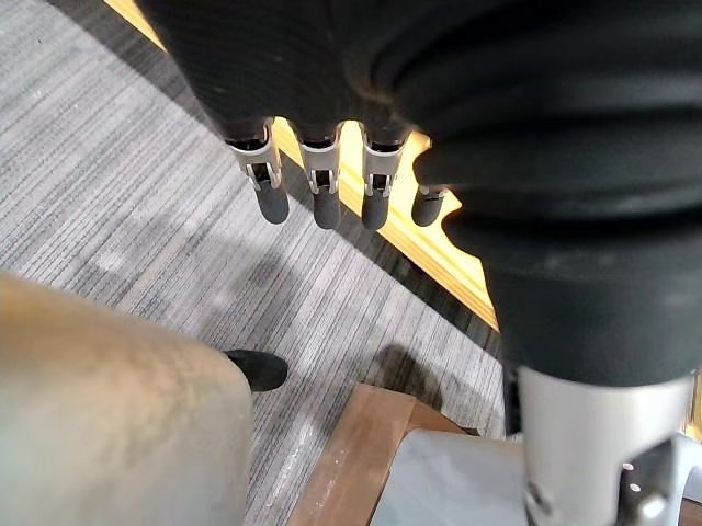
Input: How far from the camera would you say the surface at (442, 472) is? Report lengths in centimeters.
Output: 38.6 cm
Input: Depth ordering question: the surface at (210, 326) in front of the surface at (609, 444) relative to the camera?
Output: nope
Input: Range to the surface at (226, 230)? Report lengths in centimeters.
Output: 58.3 cm
